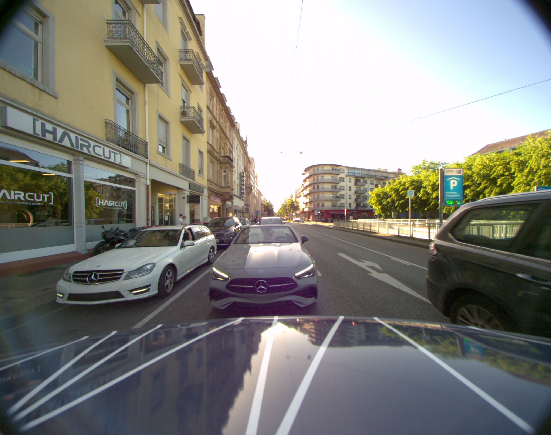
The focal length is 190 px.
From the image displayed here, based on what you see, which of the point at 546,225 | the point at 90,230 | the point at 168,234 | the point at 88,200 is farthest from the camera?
the point at 88,200

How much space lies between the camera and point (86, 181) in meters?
7.18

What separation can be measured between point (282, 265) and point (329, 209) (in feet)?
197

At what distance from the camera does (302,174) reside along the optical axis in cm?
7511

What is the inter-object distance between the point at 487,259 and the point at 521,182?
831 inches

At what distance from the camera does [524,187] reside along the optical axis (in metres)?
14.9

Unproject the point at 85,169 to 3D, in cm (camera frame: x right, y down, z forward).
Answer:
(-700, -185, 711)

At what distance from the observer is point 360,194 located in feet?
220

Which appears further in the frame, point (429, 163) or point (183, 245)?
point (429, 163)

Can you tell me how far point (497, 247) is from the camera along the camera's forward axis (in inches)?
75.3

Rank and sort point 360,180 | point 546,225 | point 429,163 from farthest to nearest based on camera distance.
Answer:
point 360,180
point 429,163
point 546,225

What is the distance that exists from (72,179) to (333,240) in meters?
13.1

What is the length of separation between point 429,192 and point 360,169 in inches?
1776

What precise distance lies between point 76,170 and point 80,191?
681 mm

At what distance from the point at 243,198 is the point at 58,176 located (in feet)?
108

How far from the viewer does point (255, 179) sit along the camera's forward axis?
6811 cm

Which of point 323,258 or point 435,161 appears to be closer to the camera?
point 323,258

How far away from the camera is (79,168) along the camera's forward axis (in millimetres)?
6635

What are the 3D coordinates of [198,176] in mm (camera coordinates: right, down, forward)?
(-6805, -3759, 16816)

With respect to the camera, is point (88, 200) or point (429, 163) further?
point (429, 163)

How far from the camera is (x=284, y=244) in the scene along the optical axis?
547cm

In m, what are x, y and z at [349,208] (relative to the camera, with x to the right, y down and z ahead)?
(23.74, -3.49, 63.17)

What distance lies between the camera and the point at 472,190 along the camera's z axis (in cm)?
1921
